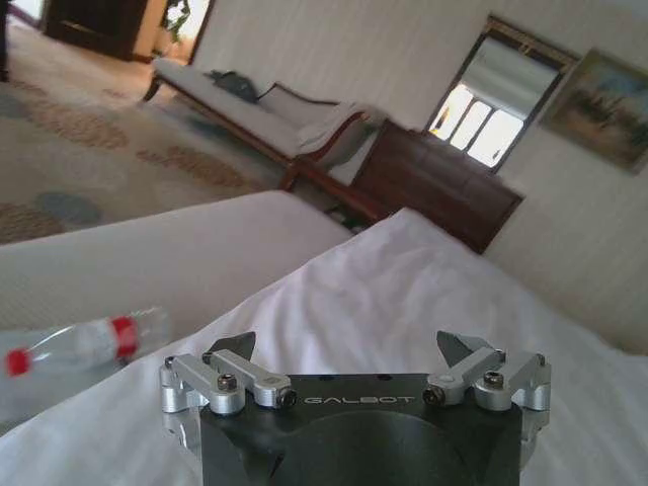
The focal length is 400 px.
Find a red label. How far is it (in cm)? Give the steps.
Location: (125, 326)
Edges: (123, 316), (127, 356)
Span in the image = √((127 − 123)² + (356 − 316)²) = 40 px
True span ≈ 5.7 cm
Distance from the camera = focal length × true span ÷ span in the image = 400 × 5.7 ÷ 40 = 57.0 cm
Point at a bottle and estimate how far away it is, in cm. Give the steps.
Location: (79, 346)
Edges: (83, 323), (92, 366)
Span in the image = √((92 − 83)² + (366 − 323)²) = 44 px
True span ≈ 6.1 cm
Distance from the camera = focal length × true span ÷ span in the image = 400 × 6.1 ÷ 44 = 55.5 cm
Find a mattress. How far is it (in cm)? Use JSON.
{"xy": [362, 309], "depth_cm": 73.0}
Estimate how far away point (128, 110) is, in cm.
297.9
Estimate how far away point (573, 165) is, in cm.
312.1
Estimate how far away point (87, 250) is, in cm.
78.3
